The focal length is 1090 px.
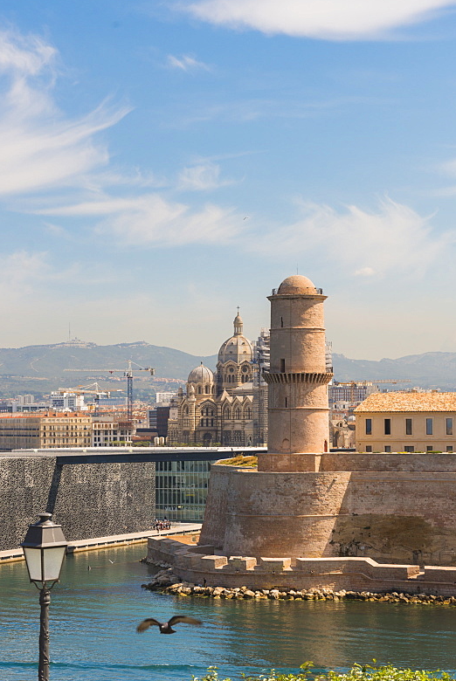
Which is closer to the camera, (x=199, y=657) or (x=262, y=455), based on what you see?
(x=199, y=657)

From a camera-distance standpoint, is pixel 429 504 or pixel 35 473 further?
pixel 35 473

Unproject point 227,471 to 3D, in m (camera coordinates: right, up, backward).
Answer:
(-0.02, -7.04, -58.13)

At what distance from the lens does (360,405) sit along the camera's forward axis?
208 feet

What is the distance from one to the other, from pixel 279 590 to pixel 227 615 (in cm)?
530

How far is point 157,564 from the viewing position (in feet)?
196

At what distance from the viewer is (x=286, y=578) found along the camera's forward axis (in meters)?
50.1

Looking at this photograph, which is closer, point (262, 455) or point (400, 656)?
point (400, 656)

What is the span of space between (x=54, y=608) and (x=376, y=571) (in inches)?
577

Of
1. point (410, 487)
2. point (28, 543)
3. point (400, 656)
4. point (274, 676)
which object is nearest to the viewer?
point (28, 543)

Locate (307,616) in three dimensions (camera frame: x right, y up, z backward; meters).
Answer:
(3.29, -11.38, -44.54)

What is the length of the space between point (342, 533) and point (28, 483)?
22.6m

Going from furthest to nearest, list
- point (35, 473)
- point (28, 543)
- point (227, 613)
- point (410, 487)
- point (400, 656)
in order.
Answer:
point (35, 473), point (410, 487), point (227, 613), point (400, 656), point (28, 543)

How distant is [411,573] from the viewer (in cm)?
4952

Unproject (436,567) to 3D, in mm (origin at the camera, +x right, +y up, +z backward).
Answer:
(9831, -10700, -51035)

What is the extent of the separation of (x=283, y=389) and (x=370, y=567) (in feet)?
35.5

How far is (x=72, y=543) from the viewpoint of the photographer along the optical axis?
222 ft

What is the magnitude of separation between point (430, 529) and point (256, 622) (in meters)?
13.3

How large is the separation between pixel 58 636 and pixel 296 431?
62.3ft

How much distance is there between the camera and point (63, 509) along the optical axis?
230 feet

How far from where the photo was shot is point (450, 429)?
5958 cm

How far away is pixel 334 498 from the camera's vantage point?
54.4 m

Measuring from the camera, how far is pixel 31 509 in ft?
222
